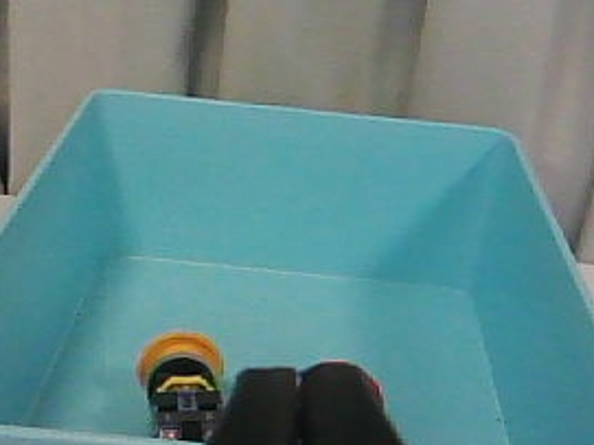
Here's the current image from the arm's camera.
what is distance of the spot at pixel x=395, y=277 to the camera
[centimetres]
61.9 centimetres.
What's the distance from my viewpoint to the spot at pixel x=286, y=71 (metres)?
0.626 metres.
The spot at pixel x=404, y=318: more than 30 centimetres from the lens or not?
Yes.
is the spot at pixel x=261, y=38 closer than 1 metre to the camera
Yes.
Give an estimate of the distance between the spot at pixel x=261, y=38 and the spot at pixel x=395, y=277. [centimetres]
15.8 centimetres.
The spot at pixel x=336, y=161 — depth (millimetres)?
591 millimetres.
